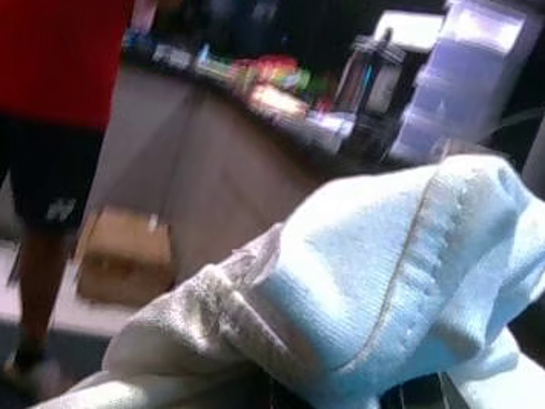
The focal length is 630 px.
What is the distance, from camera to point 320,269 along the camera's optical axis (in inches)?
3.23

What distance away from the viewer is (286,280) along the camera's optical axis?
80mm

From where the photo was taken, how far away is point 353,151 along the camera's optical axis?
1073 millimetres

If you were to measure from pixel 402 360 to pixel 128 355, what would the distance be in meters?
0.055

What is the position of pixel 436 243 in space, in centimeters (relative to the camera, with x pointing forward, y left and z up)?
(8.2, -2.1, -0.5)

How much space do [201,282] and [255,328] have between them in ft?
0.086

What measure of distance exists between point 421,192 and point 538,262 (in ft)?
0.083

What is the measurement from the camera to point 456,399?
83 millimetres

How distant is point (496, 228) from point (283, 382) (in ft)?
0.112

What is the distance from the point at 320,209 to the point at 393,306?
0.064 feet

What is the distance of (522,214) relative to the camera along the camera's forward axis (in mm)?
95

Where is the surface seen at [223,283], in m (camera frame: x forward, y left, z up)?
(0.099, 0.008, -0.013)

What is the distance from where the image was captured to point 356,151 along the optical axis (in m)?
1.066

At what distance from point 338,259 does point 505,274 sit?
0.083 feet

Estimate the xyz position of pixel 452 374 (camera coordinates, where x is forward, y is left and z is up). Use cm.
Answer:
(9.5, -2.7, -2.6)

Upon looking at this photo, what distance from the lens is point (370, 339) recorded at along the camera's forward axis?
77 millimetres

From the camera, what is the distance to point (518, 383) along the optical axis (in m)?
0.104

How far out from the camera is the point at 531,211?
99mm
